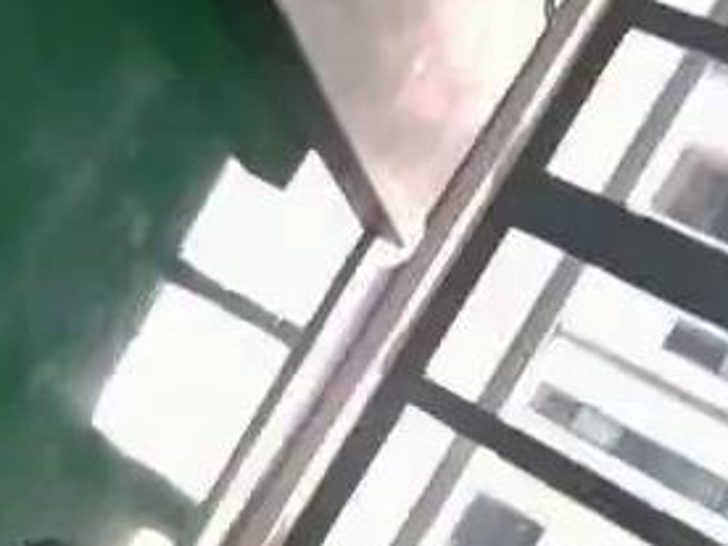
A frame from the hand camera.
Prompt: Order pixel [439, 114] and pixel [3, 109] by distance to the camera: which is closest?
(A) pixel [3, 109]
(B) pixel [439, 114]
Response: (A)

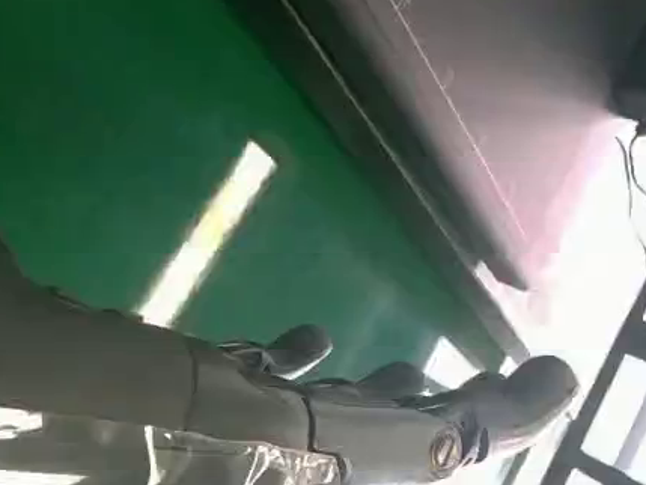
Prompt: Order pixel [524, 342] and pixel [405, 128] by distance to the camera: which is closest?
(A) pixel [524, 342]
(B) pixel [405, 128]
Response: (B)

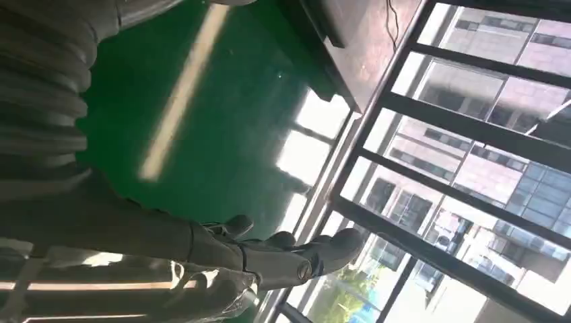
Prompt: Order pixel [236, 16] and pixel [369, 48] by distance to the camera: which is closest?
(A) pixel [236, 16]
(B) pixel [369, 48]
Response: (A)

